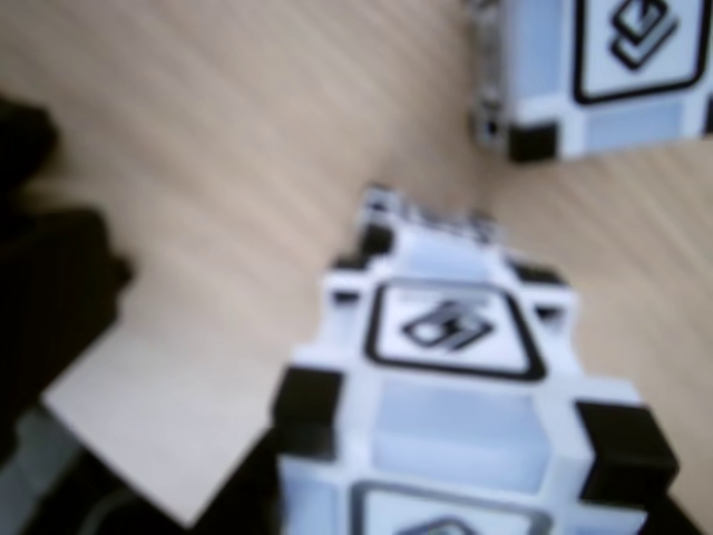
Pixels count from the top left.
In camera coordinates, point (197,31) has a depth of 0.11 m.
From the look of it, point (416,31) is 0.11 m from the camera.
From point (123,152) to point (254,149) it is 0.06 m.
The distance between the lens and point (245,231) is 0.15 m.
